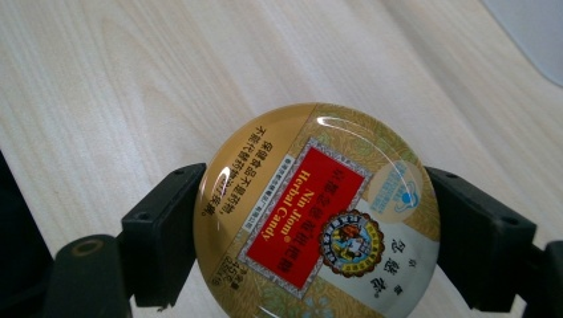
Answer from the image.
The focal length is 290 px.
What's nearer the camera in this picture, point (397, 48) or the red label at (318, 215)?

the red label at (318, 215)

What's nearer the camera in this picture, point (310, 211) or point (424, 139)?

point (310, 211)

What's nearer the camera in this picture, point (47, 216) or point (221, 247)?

point (221, 247)

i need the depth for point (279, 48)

about 14.1 cm

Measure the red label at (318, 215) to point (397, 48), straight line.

about 10.8 cm

